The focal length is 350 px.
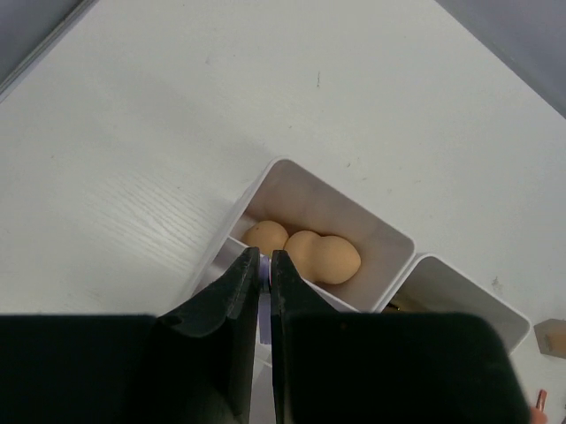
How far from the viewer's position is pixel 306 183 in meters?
0.190

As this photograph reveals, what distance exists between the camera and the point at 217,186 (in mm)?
296

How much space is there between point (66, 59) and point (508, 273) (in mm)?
478

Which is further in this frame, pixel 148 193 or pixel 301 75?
pixel 301 75

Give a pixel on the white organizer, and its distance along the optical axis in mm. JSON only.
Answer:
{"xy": [389, 238], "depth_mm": 198}

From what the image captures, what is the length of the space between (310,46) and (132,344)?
36.0cm

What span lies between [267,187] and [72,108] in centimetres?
17.8

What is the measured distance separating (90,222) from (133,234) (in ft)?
0.108

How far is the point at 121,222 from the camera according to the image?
0.885 ft

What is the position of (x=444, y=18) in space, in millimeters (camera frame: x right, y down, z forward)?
(195, -234, 403)

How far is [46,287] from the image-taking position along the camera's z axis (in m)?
0.249

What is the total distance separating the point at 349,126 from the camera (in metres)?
0.344

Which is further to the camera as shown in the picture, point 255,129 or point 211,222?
point 255,129

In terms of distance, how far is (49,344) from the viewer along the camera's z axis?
0.032 m

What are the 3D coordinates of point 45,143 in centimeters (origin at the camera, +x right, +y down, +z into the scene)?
(-17.9, -5.6, 26.1)

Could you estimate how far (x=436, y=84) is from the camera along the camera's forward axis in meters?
0.386

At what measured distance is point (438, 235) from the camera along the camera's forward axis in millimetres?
360

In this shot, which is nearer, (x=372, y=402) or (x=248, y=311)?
(x=372, y=402)
